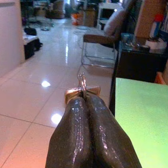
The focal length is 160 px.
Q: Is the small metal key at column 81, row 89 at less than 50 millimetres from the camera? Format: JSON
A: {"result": false}
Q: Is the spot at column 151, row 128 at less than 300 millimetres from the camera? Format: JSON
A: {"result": false}
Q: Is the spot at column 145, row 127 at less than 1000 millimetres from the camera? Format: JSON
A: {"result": true}
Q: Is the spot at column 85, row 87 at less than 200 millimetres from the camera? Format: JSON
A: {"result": true}
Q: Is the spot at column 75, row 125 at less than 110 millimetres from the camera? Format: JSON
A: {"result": true}
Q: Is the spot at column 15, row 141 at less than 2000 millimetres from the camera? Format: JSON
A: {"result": true}
